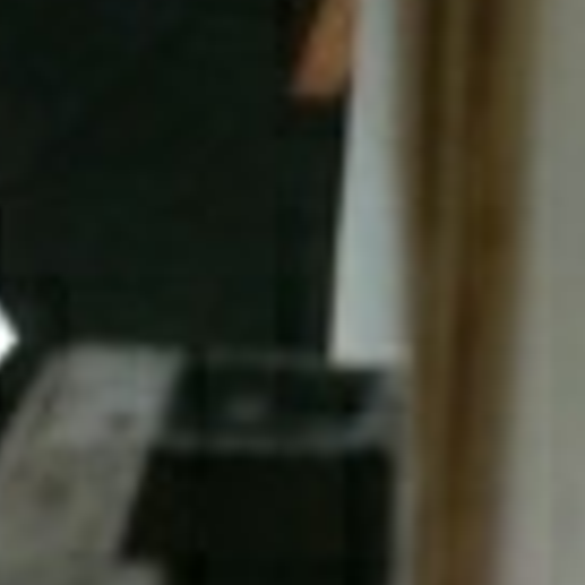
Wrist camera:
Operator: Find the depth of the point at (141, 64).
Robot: approx. 635 mm
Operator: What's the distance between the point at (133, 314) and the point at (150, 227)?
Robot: approx. 46 mm
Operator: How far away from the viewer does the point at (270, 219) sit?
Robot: approx. 642 mm
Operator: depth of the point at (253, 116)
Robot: approx. 630 mm
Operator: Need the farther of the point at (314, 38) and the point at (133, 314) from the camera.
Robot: the point at (133, 314)
